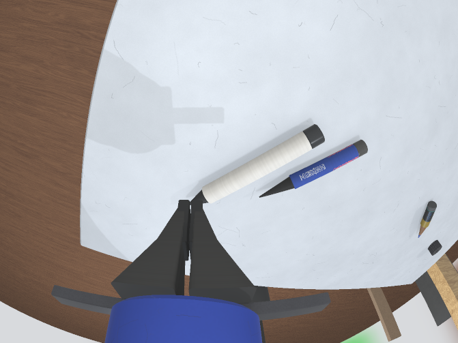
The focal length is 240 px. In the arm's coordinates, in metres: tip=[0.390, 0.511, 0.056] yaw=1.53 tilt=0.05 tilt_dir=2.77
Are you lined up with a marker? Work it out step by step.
Marker: pixel (261, 165)
Spot straight below the gripper: (194, 151)
Gap right in the picture: about 0.055 m
Gap up in the picture: about -0.004 m
Picture right, in the arm's axes = (cos(yaw), sin(yaw)) = (cos(1.53), sin(1.53)) = (0.041, 0.999)
Picture up, in the arm's axes = (-sin(yaw), cos(yaw)) = (-0.999, 0.041)
Move = gap right * picture right + gap up * picture up = 0.055 * (0.041, 0.999) + (-0.004) * (-0.999, 0.041) = (0.006, 0.055) m
Goal = tip + move = (0.390, 0.511) + (0.006, 0.055) = (0.396, 0.566) m
Distance to move = sqrt(0.006^2 + 0.055^2) = 0.055 m
Lined up (within 0.02 m)? 0.055 >= 0.02, so no
